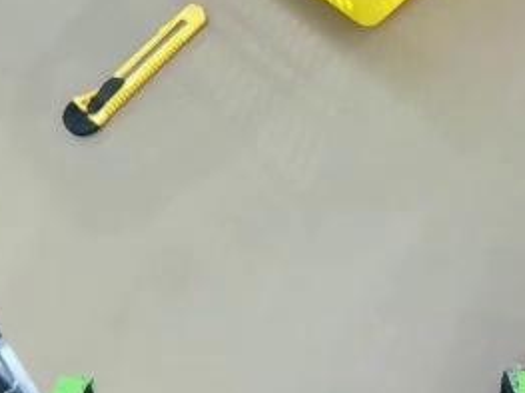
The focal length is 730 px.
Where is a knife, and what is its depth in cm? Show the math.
Pixel: (134, 68)
Edges: (67, 129), (207, 16)
Span in the image = √((207 - 67)² + (129 - 16)²) = 180 px
Real span ≈ 14.4 cm
Depth = focal length × real span / span in the image = 730 × 14.4 / 180 = 58.4 cm
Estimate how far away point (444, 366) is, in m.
0.44
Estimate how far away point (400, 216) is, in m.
0.49
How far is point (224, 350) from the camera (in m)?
0.47
